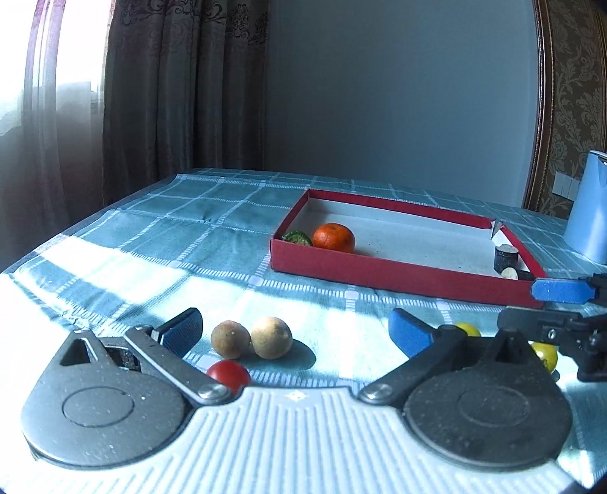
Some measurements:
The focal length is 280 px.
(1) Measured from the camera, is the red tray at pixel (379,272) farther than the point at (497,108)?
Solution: Nope.
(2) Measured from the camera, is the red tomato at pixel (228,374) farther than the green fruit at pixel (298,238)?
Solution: Nope.
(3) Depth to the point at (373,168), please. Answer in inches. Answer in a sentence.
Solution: From the viewpoint of this photo, the point at (373,168) is 46.6 inches away.
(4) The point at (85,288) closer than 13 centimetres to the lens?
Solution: Nope.
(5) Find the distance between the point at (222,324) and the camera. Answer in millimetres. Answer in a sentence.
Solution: Along the camera's viewing axis, the point at (222,324) is 174 millimetres out.
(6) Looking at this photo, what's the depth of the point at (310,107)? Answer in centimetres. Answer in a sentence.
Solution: The point at (310,107) lies at roughly 118.7 centimetres from the camera.
